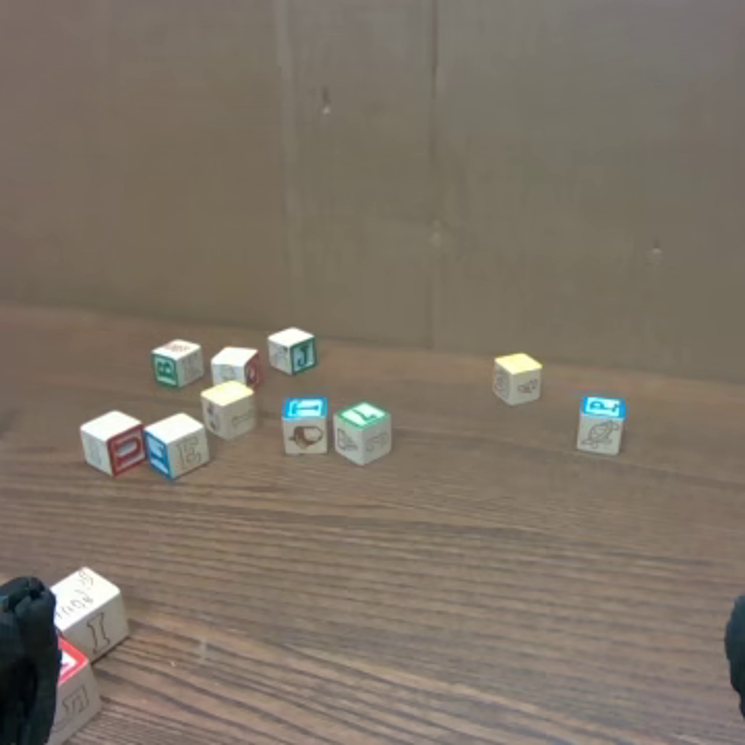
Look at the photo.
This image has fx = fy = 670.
- To move the whitish cube at (228, 400) farther from the middle of the picture, which way would it have to go, left or right?
- Left.
- Which side of the whitish cube at (228, 400) is the inner side, facing the blue-and-white cube at (601, 410), in the image, right or left?
- Right.
